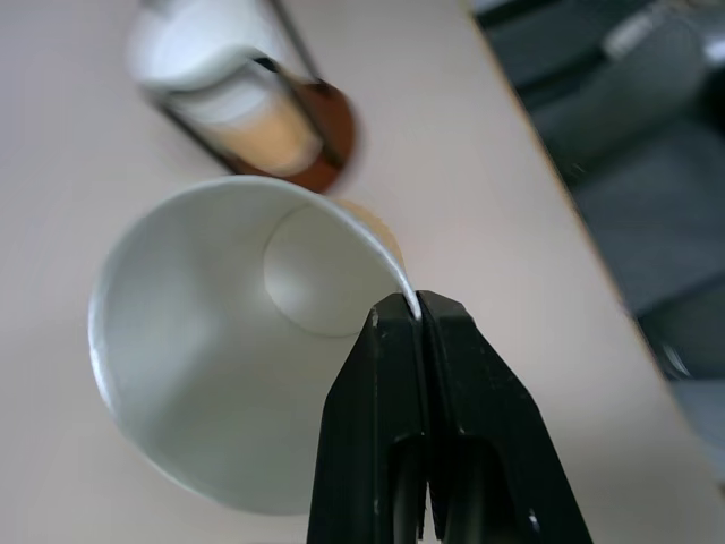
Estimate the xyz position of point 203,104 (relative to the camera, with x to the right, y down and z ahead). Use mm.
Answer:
(-80, -85, 224)

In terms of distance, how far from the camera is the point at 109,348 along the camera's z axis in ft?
0.318

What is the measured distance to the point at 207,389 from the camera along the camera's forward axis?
0.121 meters

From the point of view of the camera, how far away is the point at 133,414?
9.7 centimetres

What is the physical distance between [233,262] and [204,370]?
3.7 cm

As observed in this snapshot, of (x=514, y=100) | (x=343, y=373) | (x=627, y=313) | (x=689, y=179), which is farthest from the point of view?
(x=689, y=179)

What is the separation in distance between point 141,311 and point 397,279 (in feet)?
0.208

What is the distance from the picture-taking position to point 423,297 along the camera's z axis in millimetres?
88

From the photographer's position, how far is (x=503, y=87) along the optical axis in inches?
12.18

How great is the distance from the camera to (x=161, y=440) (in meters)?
0.099

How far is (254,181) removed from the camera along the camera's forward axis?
90mm

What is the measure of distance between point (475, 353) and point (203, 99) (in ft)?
0.673

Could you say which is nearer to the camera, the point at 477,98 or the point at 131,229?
the point at 131,229

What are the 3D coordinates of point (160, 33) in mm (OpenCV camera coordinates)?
(-103, -122, 225)

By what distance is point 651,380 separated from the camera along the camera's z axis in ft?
0.799

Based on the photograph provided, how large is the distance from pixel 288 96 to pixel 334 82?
0.362 feet

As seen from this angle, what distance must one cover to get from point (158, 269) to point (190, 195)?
0.025 meters

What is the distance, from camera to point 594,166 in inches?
19.47

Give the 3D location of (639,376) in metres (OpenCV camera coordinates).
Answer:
(0.154, 0.058, 0.245)

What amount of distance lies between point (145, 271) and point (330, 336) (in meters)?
0.081

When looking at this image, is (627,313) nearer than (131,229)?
No

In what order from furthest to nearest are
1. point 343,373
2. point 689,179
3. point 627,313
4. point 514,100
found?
point 689,179
point 514,100
point 627,313
point 343,373

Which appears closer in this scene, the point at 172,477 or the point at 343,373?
the point at 343,373
